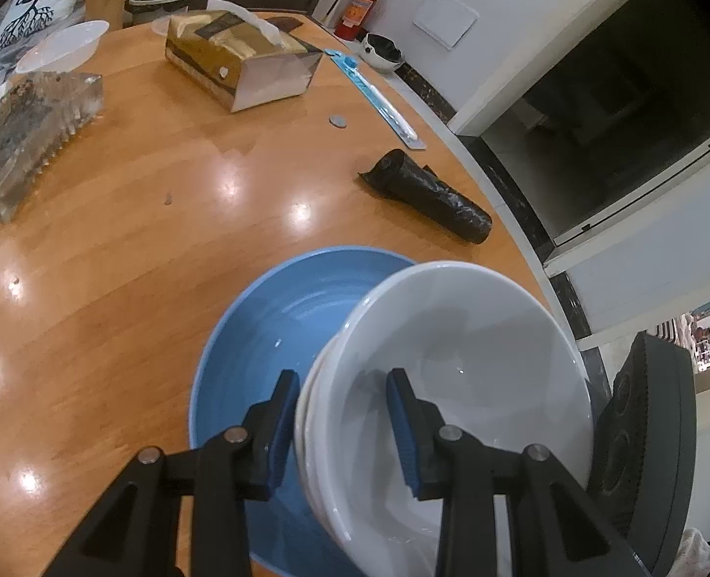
Q: Distance of pixel <534, 351> from the lens? Tell me briefly.
A: Looks like 140mm.
Q: Give the depth of the coin at <338, 120> relative to the camera. Tell me briefly.
A: Depth: 288mm.
Q: which one closer to camera, the rolled black bag at <428, 200> or the wooden desk at <115, 272>? Answer in a sentence.
A: I'd say the wooden desk.
Q: At what distance from the camera does the gold tissue box at <237, 60> appear? Tell me briefly.
A: Close to 181mm.
Q: Let me check the distance from the gold tissue box at <237, 60> to the blue-and-white packet at <379, 99>. Tell me briefly.
A: Roughly 209mm.
Q: In this image, which is closer: the blue-and-white packet at <379, 99> or pixel <188, 179>? Answer in a sentence.
A: That's pixel <188, 179>.
Q: Between the blue plate at <266, 340> and pixel <525, 254>, which is at greater depth? Answer in a sentence.
A: Pixel <525, 254> is deeper.
